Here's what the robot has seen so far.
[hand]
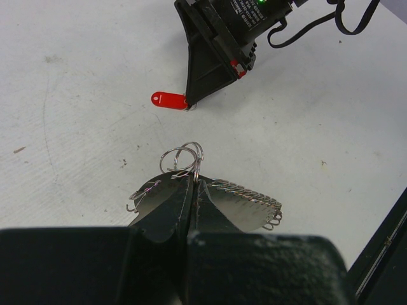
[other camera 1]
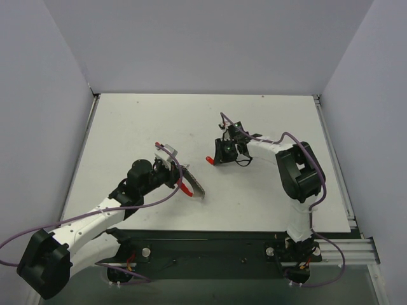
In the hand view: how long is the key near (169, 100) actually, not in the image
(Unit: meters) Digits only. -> 0.049
